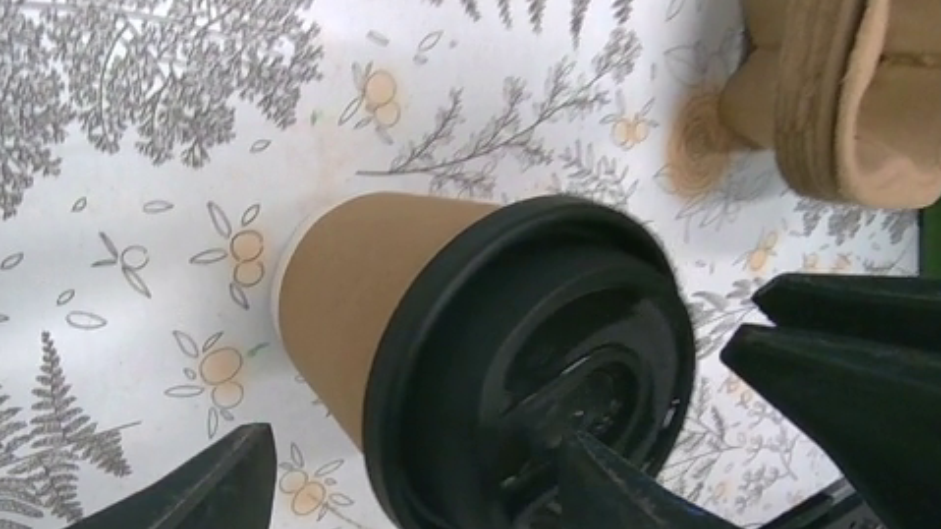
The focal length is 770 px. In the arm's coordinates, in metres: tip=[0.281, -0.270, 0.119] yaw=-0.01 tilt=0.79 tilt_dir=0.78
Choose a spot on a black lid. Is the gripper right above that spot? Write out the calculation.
Black lid: pixel (543, 327)
Going straight down, the gripper lands at: (399, 437)
Gap right in the picture ~ 0.026 m
Gap up in the picture ~ 0.021 m
Picture right, in the arm's axes = (cos(yaw), sin(yaw)) = (cos(-0.01), sin(-0.01)) = (1.000, -0.010)
Picture up, in the arm's axes = (-sin(yaw), cos(yaw)) = (0.010, 1.000)
Move = gap right * picture right + gap up * picture up = 0.026 * (1.000, -0.010) + 0.021 * (0.010, 1.000) = (0.026, 0.021) m
New position = tip + move = (0.281, -0.270) + (0.026, 0.021) = (0.307, -0.249) m
Distance to move = sqrt(0.026**2 + 0.021**2) = 0.033 m
Lined up (within 0.02 m)? 0.033 >= 0.02, so no
